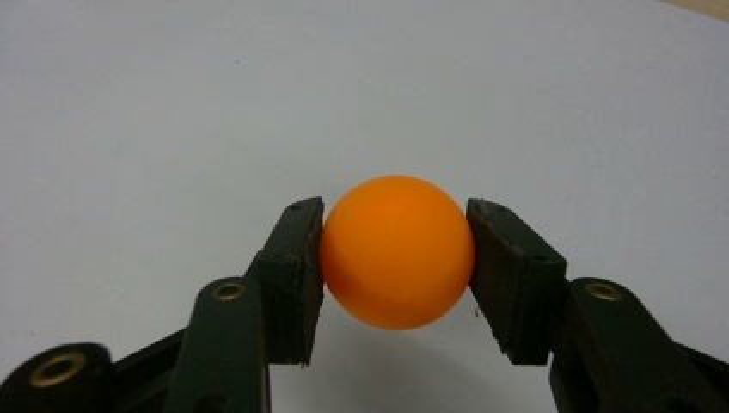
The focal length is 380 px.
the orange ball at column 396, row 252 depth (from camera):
77 mm
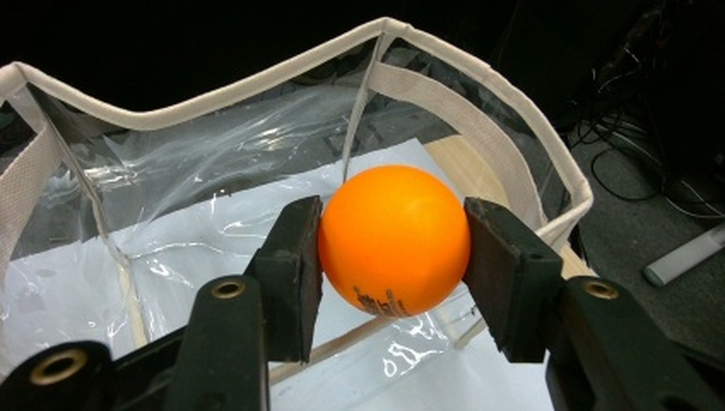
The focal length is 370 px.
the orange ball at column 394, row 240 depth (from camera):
71 mm
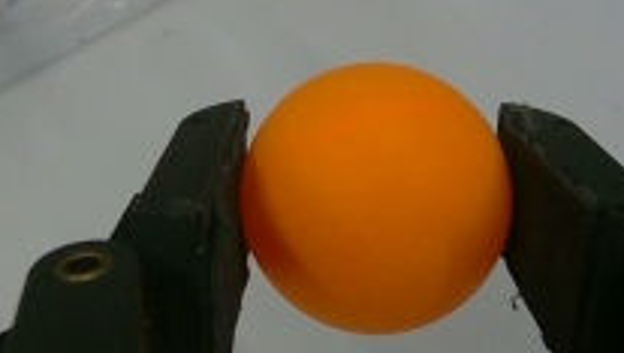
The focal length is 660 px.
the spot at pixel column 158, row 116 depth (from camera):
220 mm
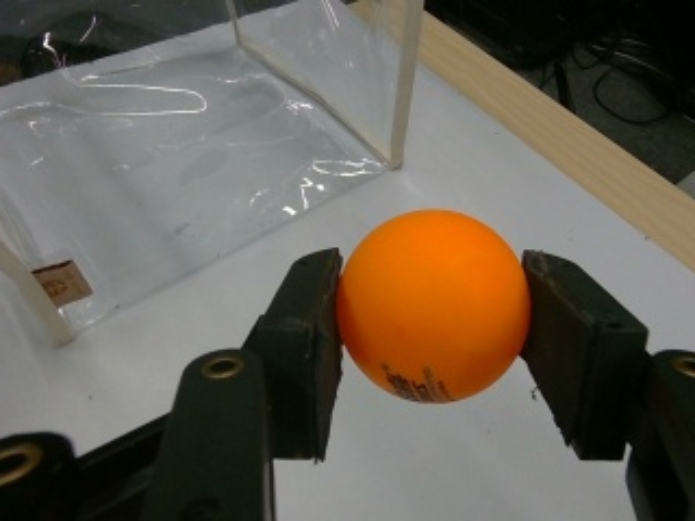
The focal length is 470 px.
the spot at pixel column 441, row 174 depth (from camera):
358 mm
